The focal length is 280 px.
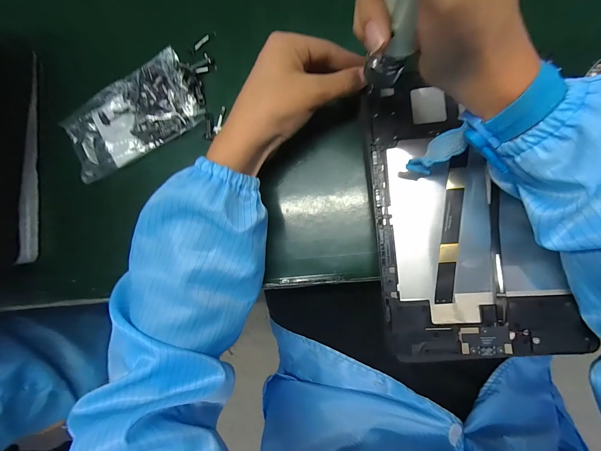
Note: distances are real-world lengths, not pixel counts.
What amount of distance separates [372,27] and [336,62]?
0.300 ft

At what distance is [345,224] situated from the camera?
271 mm

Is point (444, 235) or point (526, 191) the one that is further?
point (444, 235)

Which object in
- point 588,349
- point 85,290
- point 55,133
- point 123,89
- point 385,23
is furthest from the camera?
point 85,290

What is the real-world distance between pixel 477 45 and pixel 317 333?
418 mm

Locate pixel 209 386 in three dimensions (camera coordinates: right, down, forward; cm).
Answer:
(-7.8, 13.8, 23.9)

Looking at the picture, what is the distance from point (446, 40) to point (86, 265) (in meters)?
0.51

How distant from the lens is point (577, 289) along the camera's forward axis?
8.04 inches

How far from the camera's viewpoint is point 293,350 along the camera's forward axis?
0.44 metres

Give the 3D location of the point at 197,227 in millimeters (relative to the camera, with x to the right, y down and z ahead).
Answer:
(-82, 1, 219)

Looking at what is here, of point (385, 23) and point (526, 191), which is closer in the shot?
point (385, 23)

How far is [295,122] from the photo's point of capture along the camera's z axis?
0.745ft

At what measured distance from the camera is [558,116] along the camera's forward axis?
151 millimetres

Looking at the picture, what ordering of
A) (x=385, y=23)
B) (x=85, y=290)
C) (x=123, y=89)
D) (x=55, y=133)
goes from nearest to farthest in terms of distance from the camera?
1. (x=385, y=23)
2. (x=123, y=89)
3. (x=55, y=133)
4. (x=85, y=290)

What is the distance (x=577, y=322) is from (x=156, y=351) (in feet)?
1.07

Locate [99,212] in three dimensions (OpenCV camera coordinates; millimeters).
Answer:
(-314, -20, 432)

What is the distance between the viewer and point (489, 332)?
221 mm

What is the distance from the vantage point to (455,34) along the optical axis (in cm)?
13.0

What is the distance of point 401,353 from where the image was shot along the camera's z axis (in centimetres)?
22.8

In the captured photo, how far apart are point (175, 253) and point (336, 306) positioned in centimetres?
30.8

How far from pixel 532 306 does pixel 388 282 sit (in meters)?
0.11

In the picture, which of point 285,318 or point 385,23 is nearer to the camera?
point 385,23

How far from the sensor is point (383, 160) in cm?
24.3
